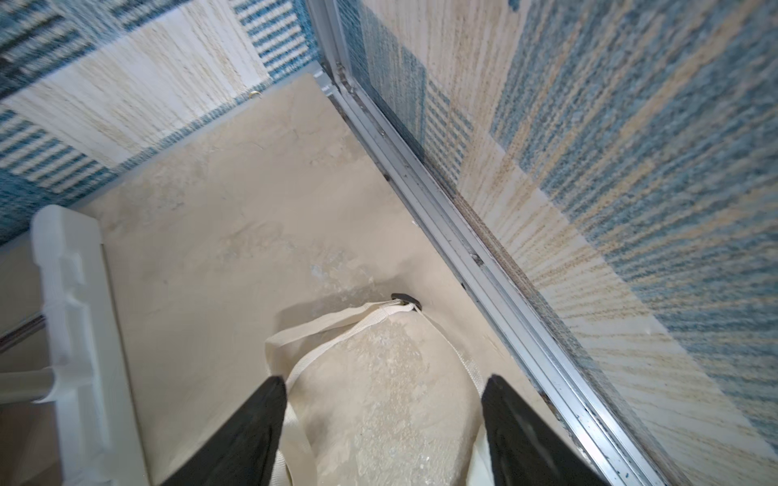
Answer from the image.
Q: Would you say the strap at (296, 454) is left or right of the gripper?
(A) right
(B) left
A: B
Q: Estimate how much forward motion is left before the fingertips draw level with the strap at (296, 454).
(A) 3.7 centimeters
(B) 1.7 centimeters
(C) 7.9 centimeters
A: C
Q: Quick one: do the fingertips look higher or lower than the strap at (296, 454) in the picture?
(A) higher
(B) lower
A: A
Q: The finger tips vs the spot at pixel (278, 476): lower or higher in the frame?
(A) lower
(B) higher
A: B
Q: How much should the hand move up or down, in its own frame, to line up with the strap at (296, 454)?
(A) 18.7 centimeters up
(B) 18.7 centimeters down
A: B
